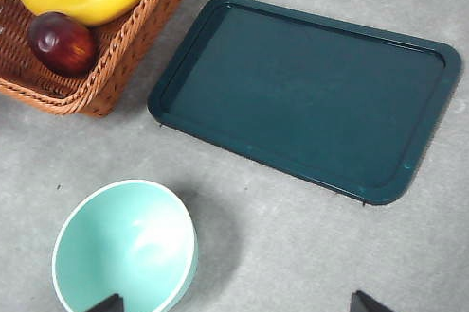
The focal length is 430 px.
(1) Compared with the teal bowl at column 125, row 251, which side is the dark tray at column 306, row 96 on in the image, left or right?
Solution: right
(2) Which direction in the image, down or up, should the teal bowl at column 125, row 251 be moved toward the dark tray at column 306, row 96?
Solution: up
